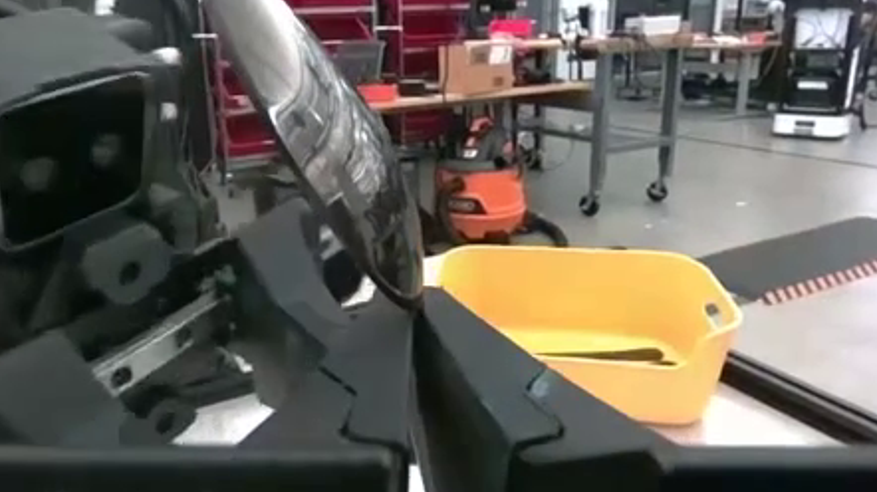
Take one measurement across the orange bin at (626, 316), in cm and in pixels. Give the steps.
Actual size: about 18.8 cm
Opposite edges: (508, 246), (719, 372)
Size in the image = sqrt((719 - 508)^2 + (372 - 246)^2) = 246 px
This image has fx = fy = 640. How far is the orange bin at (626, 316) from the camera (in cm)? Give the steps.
Distance = focal length * actual size / size in the image = 640 * 18.8 / 246 = 48.9 cm
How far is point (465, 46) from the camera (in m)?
3.060
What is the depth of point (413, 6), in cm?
454.0
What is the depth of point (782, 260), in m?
2.850
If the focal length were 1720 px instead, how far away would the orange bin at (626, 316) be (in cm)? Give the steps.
Distance = focal length * actual size / size in the image = 1720 * 18.8 / 246 = 131.4 cm
